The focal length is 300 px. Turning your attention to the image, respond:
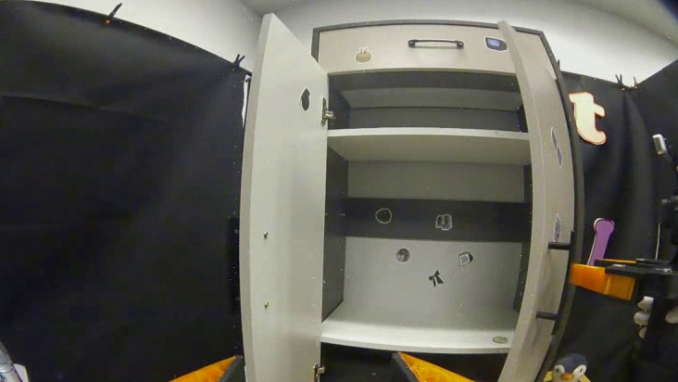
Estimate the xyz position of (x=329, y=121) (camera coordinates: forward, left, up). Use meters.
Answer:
(0.556, 0.018, 0.149)

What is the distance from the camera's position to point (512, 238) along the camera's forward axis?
66.2 cm

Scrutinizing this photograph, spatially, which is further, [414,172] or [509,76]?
[414,172]

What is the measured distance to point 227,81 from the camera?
3.546 ft

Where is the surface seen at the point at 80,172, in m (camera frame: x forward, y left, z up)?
(0.589, 0.701, 0.091)

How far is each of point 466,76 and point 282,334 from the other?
23.46 inches

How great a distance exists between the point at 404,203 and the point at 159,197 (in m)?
0.736

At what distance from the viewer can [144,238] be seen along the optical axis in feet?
2.549

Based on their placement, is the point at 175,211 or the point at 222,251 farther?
the point at 222,251

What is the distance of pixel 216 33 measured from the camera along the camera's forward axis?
1.334 metres

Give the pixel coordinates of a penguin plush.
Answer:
(567, 377)

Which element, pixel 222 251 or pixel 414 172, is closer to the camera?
pixel 414 172

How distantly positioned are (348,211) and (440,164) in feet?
0.880

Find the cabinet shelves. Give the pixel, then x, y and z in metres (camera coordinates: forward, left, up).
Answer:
[423,146], at (0.571, -0.166, 0.104)

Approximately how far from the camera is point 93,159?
2.049 feet

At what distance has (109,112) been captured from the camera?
2.161 feet

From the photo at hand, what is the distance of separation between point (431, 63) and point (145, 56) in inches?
33.87

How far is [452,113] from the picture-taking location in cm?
71.6

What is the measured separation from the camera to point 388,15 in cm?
140.9
